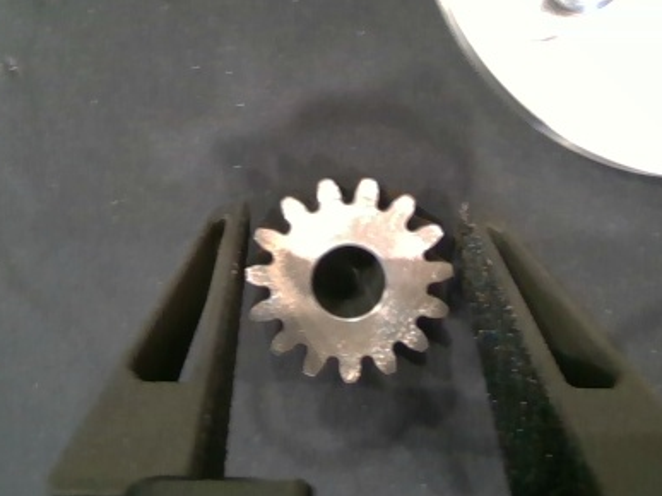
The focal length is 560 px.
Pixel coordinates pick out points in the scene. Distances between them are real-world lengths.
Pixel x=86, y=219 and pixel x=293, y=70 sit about 61mm from each other.
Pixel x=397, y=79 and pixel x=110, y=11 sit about 68mm from each other.
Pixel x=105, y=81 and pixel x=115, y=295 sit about 51mm from each other.
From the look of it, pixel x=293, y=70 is 127mm from the camera.
